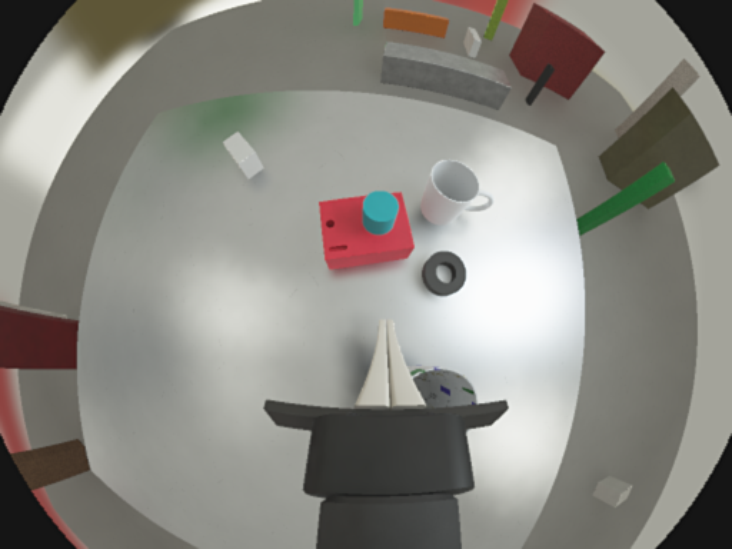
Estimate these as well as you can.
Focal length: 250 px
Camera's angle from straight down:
13 deg
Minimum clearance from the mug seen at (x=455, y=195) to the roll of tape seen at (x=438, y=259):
4.9 centimetres
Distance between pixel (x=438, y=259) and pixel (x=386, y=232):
9.4 centimetres
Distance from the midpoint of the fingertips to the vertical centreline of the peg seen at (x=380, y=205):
14.0 centimetres
